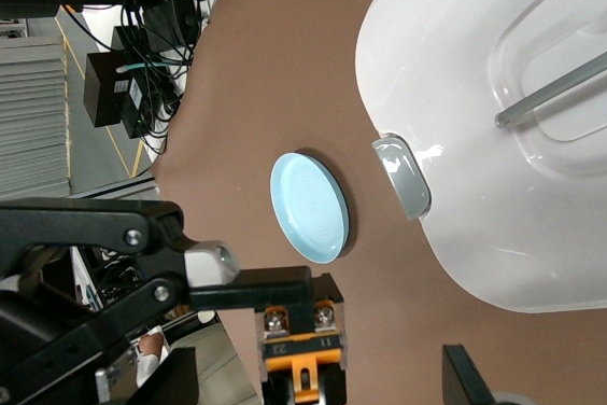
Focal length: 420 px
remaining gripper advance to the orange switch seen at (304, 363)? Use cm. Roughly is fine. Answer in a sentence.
The remaining forward travel before the fingers are even with the orange switch seen at (304, 363) is 4 centimetres.
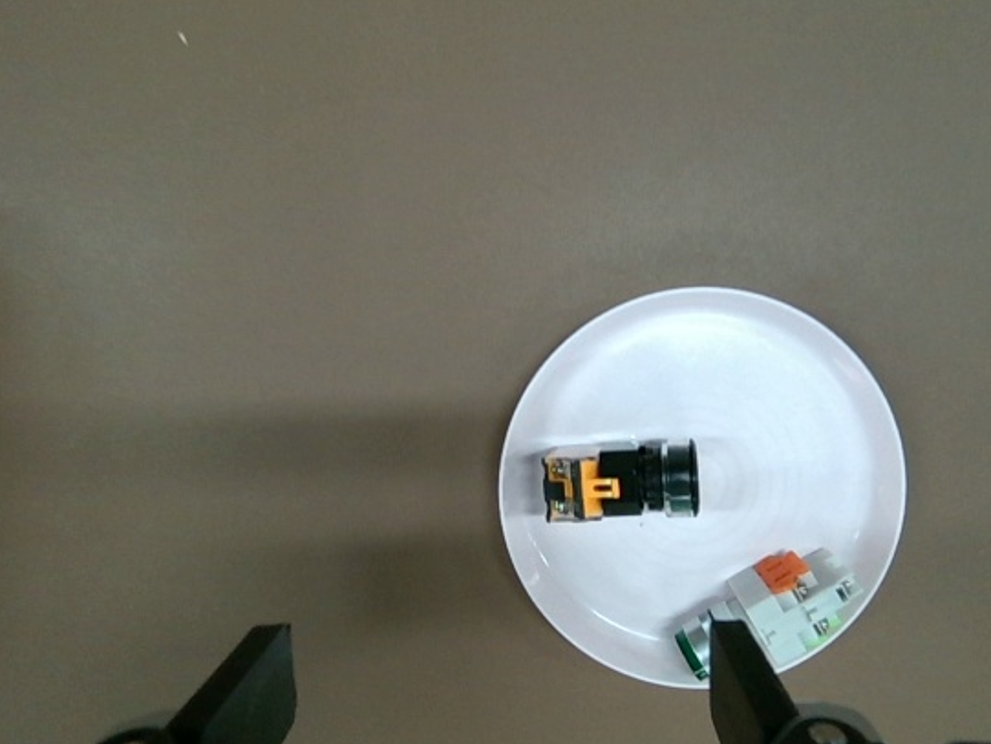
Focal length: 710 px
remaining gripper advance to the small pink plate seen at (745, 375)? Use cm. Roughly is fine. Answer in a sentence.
The remaining forward travel before the fingers are even with the small pink plate seen at (745, 375) is 17 centimetres.
